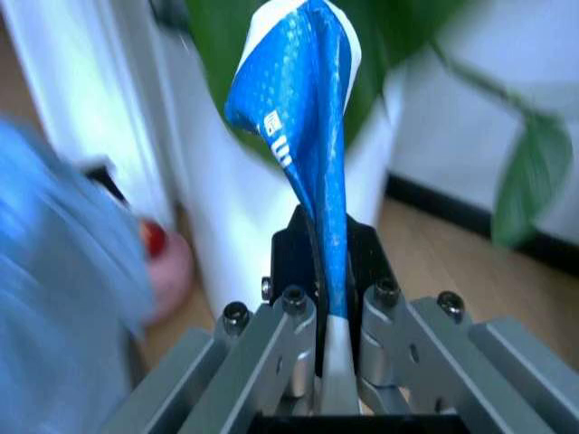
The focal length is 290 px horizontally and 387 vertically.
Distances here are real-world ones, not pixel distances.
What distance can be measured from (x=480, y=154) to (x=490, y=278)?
0.734 feet

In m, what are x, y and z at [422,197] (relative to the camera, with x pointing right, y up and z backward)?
(0.378, 0.043, -0.798)

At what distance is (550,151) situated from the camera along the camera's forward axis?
236mm

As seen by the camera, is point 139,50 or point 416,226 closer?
point 139,50

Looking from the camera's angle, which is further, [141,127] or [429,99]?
[429,99]

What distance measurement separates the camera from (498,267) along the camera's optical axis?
678mm

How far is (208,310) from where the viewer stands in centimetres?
60.5

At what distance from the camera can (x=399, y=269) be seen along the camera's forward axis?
26.49 inches

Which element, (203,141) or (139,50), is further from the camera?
(139,50)

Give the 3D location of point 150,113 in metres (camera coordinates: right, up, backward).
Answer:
(-0.280, 0.162, -0.597)

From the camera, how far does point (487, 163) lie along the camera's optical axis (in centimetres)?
69.3

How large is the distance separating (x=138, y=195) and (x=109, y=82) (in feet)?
0.62

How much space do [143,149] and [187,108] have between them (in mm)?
310

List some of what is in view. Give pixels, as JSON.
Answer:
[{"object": "flattened blue-and-white wrapper", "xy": [302, 117]}]

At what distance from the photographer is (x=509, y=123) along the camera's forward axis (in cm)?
63.7

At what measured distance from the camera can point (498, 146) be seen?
0.67 metres

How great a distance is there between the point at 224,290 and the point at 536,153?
1.423ft

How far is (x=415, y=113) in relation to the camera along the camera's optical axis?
74.0 cm
